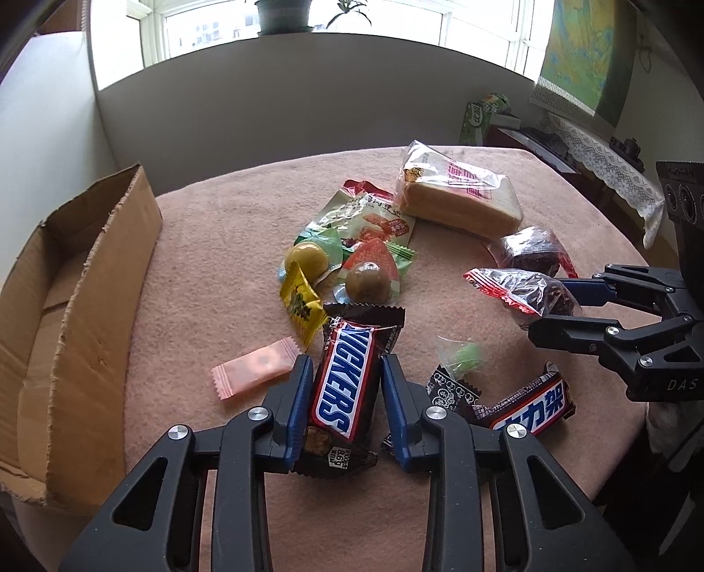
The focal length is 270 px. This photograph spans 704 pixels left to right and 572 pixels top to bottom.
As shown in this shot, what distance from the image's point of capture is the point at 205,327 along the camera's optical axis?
0.480 ft

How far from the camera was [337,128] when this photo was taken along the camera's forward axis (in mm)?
658

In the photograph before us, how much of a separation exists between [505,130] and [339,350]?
0.962 meters

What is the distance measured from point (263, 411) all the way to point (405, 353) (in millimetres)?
86

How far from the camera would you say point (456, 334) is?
0.147m

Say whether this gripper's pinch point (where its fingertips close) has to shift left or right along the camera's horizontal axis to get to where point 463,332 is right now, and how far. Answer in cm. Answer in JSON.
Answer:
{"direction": "right", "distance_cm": 6.8}

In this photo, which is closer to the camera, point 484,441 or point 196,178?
point 484,441

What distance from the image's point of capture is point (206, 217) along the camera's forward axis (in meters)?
0.212

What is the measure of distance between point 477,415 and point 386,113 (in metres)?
0.810

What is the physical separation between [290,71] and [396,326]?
68.1 cm

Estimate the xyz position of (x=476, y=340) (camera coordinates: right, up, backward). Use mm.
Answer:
(76, -28, -145)

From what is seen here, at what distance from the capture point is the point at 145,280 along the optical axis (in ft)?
0.540

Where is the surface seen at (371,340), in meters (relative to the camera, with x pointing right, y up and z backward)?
(0.011, -0.021, -0.118)

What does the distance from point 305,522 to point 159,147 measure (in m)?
0.760

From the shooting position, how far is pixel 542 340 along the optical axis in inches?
4.39

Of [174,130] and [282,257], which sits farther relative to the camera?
[174,130]

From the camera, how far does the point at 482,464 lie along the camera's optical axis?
62mm

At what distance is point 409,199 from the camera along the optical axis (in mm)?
194

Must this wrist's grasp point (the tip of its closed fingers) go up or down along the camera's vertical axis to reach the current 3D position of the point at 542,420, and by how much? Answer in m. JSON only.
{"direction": "down", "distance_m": 0.028}

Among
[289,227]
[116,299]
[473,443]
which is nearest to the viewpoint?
[473,443]

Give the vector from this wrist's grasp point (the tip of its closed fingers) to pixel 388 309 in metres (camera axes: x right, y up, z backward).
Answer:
(0.020, 0.027, 0.002)

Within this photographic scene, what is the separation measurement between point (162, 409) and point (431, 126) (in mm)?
962

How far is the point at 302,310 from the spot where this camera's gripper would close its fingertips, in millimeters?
37

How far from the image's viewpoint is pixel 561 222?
0.788 feet

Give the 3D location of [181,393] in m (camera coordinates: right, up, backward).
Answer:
(-0.088, -0.054, -0.118)

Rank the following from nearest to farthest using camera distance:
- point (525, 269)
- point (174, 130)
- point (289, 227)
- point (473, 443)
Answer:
point (473, 443) → point (525, 269) → point (289, 227) → point (174, 130)
